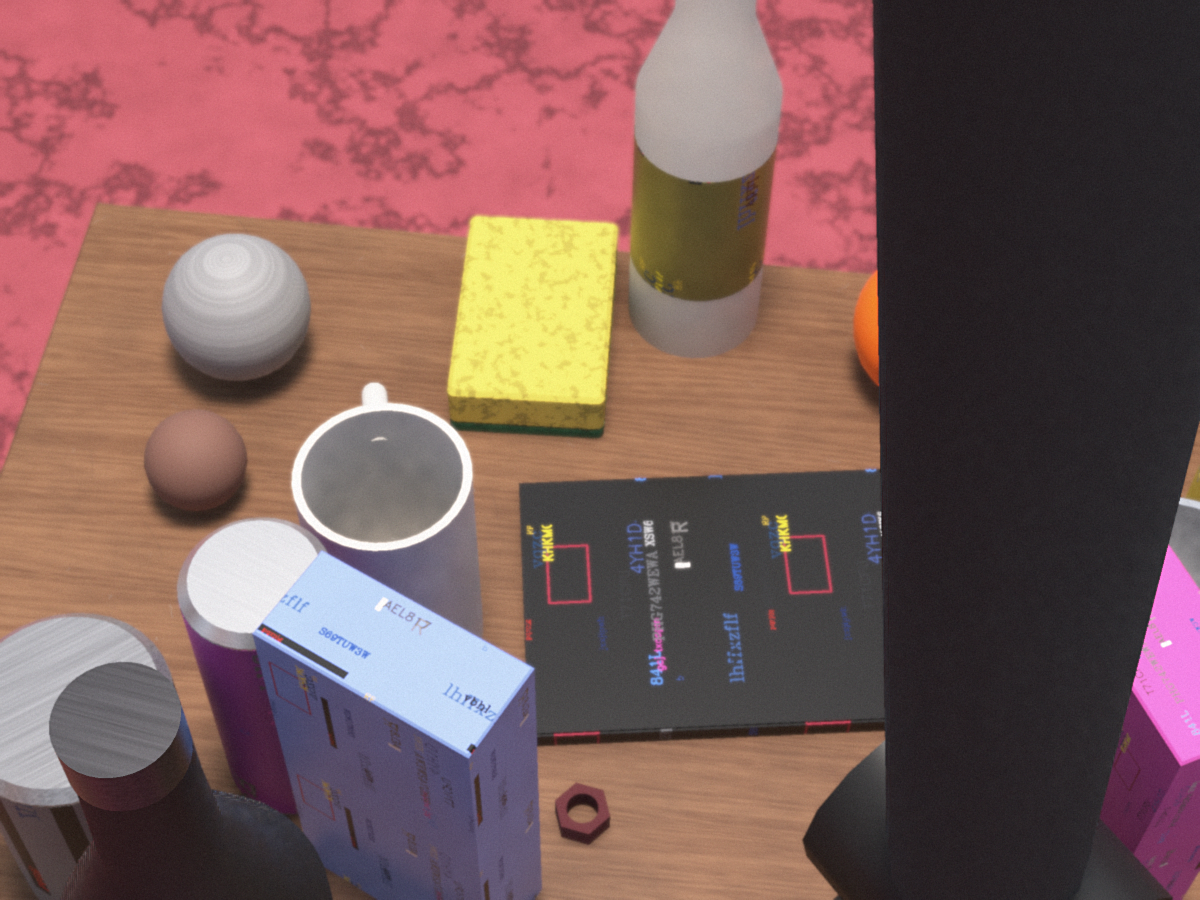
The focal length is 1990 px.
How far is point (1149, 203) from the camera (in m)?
0.27
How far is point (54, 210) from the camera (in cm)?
177.2
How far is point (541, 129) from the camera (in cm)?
183.6
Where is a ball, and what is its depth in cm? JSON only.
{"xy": [236, 307], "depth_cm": 84.4}
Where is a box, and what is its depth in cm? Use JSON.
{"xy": [403, 741], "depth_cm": 61.7}
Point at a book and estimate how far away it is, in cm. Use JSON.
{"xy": [704, 606], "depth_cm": 81.5}
